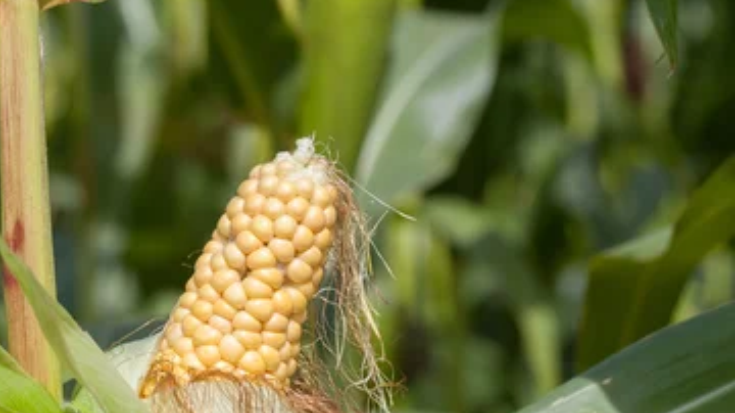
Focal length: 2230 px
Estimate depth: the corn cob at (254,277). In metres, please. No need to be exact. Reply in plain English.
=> From the viewpoint of this photo, the corn cob at (254,277) is 0.70 metres away.
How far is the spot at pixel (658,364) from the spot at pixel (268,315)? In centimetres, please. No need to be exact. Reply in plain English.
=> The vector from the spot at pixel (658,364) to the spot at pixel (268,315) has a length of 18 centimetres.
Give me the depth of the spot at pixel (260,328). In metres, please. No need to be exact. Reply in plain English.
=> The range from the camera to the spot at pixel (260,328) is 0.71 metres.
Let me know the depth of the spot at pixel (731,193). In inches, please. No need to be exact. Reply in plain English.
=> The spot at pixel (731,193) sits 37 inches from the camera.
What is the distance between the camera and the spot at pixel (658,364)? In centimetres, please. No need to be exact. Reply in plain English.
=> The camera sees the spot at pixel (658,364) at a depth of 82 centimetres.
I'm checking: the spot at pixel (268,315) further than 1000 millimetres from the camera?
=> No.
